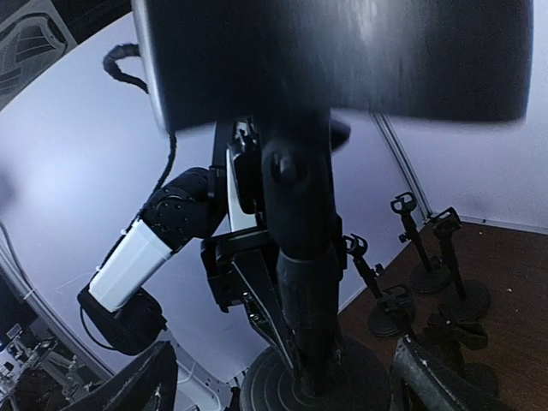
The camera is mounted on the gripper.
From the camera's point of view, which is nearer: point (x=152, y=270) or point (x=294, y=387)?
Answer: point (x=294, y=387)
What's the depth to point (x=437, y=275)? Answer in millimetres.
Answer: 589 mm
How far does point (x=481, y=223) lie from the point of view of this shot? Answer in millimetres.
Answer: 655 mm
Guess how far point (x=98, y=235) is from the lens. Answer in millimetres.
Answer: 566 mm
